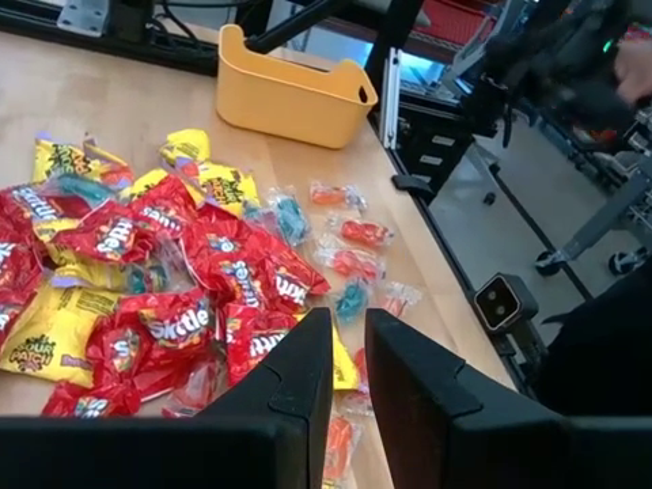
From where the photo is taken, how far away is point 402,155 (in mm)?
812

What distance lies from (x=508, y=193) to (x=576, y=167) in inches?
47.32

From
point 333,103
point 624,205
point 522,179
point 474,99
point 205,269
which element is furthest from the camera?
point 522,179

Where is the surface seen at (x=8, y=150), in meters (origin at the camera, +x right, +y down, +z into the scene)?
(-0.292, -0.087, 0.394)

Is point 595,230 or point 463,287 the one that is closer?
point 463,287

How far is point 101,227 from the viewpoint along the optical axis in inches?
13.22

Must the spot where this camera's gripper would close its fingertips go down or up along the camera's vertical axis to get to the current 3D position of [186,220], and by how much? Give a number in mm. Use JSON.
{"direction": "up", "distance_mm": 41}

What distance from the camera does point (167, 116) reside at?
0.521m

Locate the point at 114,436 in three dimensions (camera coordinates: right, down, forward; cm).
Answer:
(-1.7, 1.5, 3.4)

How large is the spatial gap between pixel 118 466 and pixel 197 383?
0.277 meters

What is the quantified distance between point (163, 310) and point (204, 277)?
64mm

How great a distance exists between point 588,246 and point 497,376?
190.8cm

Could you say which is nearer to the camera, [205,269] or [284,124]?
[205,269]

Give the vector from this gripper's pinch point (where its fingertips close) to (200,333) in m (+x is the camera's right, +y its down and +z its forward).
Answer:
(-0.092, 0.039, 0.182)

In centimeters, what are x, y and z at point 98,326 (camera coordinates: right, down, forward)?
(-15.6, 5.6, 29.6)

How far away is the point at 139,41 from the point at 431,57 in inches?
103.18

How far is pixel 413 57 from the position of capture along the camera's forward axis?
2.857m

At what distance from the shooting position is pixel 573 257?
6.806ft

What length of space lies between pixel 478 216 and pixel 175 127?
207.1cm

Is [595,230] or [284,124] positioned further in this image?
[595,230]

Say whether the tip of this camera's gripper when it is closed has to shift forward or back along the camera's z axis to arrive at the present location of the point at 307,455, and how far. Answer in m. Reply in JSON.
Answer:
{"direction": "back", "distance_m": 0.053}

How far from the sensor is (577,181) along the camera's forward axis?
10.513 feet

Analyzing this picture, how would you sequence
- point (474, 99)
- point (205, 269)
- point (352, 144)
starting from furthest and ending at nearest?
point (474, 99) → point (352, 144) → point (205, 269)

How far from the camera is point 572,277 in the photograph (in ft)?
7.211

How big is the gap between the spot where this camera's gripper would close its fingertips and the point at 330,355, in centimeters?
2.7

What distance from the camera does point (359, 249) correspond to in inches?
18.24

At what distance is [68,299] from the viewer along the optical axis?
29.7 centimetres
